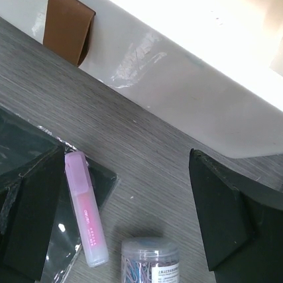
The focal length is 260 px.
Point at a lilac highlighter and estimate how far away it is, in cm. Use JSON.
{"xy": [84, 211], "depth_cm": 26.7}
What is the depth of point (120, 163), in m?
0.307
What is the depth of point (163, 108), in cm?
15.4
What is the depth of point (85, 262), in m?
0.275
